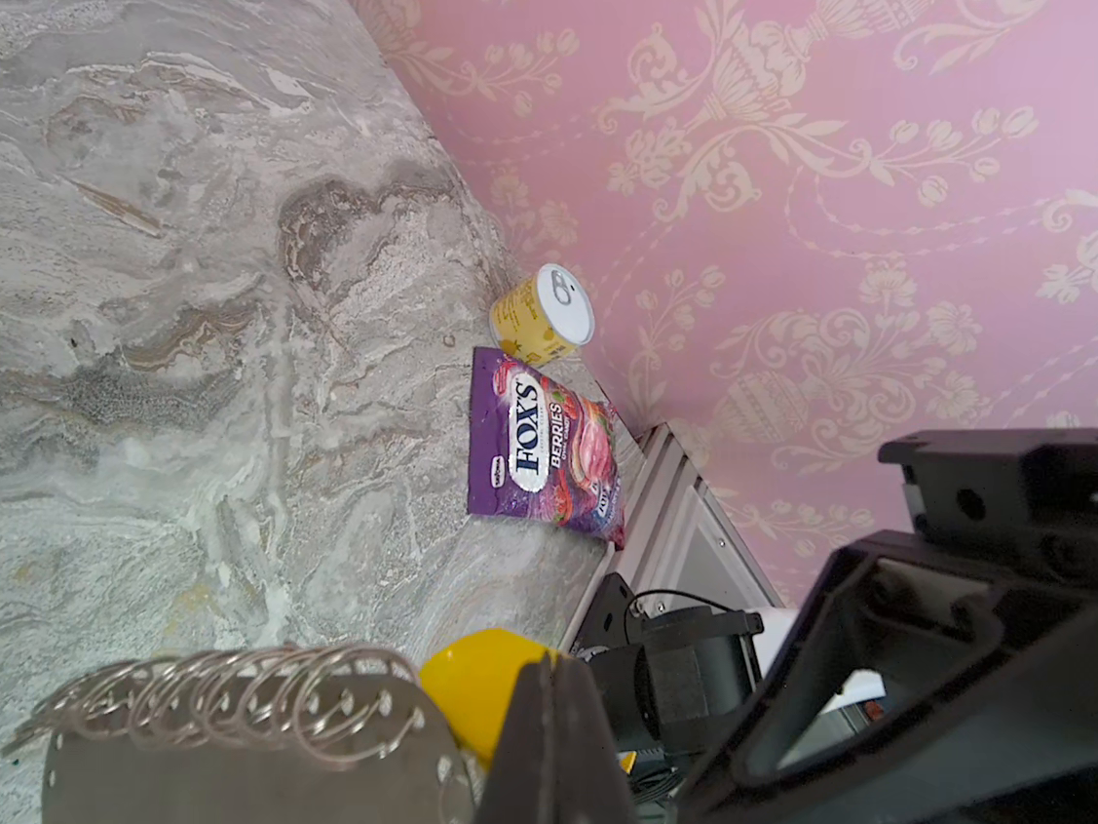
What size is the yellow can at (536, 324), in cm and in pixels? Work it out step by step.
Actual span ≈ 8.9 cm
Edges: (504, 350), (582, 290)
Apparent span = √((582 − 504)² + (350 − 290)²) = 98 px
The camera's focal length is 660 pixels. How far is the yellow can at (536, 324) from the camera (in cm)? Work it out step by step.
Distance from the camera = focal length × actual span / apparent span = 660 × 8.9 / 98 = 59.9 cm
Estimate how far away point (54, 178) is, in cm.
36.7
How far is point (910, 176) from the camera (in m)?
0.57
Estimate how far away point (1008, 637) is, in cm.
12.2
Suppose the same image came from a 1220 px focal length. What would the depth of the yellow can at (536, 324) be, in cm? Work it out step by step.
Distance from the camera = focal length × actual span / apparent span = 1220 × 8.9 / 98 = 110.8 cm
